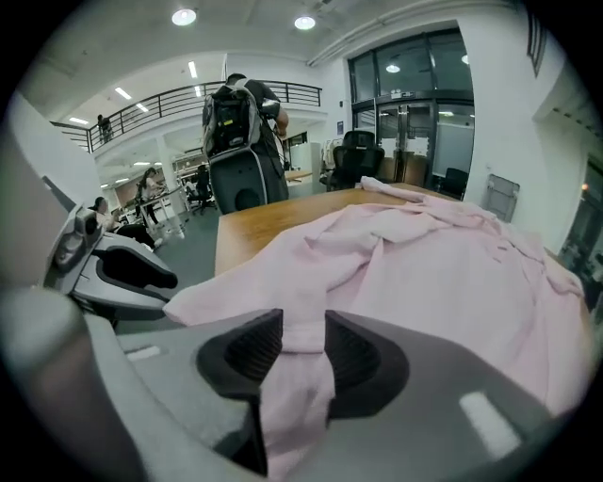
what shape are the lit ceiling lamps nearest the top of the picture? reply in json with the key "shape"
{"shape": "round"}
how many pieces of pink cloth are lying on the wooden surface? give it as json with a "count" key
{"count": 1}
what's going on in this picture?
a gripper is holding part of a pale pink cloth that's spread over a wooden table, in a big office-like room with people in the background.
Verify: the table located at (247,236) has smaller depth from the camera than pixel (320,166).
Yes.
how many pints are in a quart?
there are 2 pints in a quart.
Say how far pixel (393,166) is from the table located at (247,236). [inches] No need to be exact.
Approximately 181 inches.
